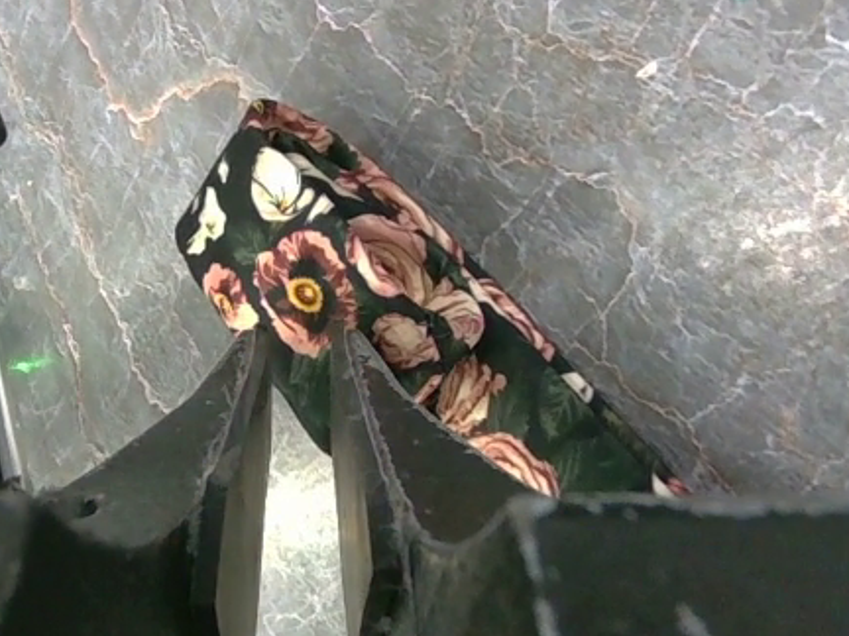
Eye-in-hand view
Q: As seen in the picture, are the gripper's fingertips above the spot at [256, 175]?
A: No.
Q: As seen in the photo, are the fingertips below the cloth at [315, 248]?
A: Yes.
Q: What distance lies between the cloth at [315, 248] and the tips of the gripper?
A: 0.018 m.
